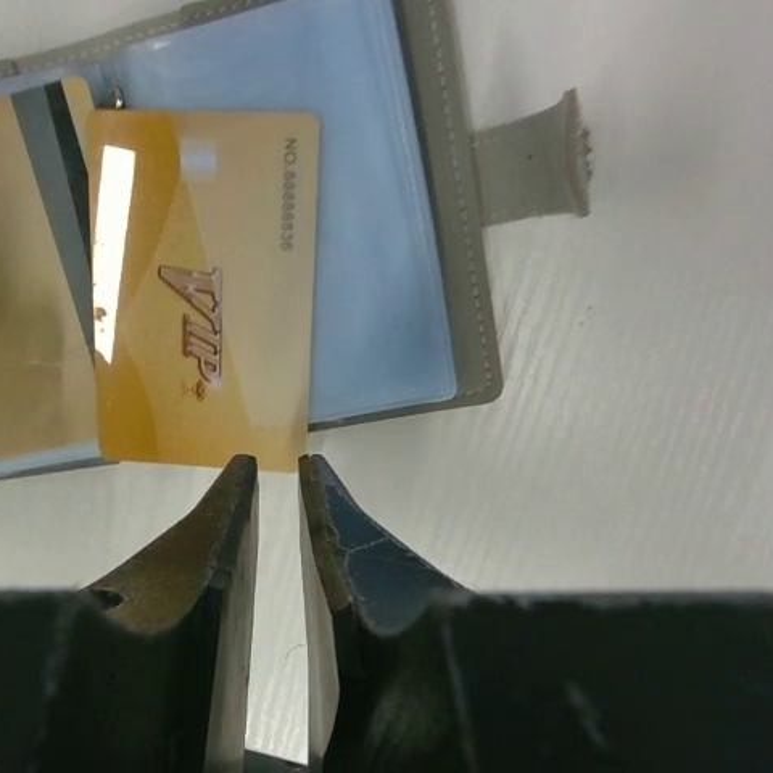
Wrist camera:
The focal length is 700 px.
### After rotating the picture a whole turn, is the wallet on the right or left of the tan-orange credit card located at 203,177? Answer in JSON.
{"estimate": "right"}

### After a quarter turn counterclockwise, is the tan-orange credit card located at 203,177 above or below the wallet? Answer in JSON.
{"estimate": "below"}

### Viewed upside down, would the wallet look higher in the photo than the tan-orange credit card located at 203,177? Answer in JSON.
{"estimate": "no"}

